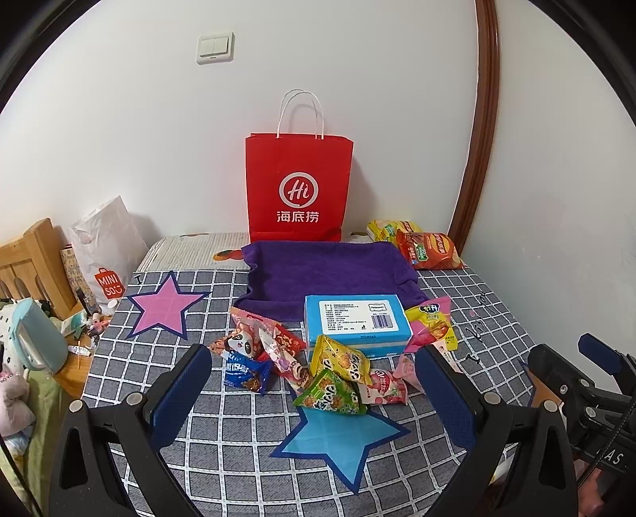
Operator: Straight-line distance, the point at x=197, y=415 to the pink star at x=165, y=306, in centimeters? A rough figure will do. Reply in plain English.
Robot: The real-world distance between the point at x=197, y=415 and the pink star at x=165, y=306 is approximately 23 centimeters.
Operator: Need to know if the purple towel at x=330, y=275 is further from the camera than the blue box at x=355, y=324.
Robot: Yep
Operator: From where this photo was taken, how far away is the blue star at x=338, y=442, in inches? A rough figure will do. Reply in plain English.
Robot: Relative to the camera, the blue star at x=338, y=442 sits at a depth of 10 inches.
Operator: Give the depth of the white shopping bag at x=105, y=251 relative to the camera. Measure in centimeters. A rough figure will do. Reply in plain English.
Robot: The distance from the camera to the white shopping bag at x=105, y=251 is 44 centimeters.
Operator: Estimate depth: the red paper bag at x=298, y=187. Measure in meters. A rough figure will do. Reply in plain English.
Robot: The red paper bag at x=298, y=187 appears at a camera distance of 0.50 meters.
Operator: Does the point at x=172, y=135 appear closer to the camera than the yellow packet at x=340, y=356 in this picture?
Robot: Nope
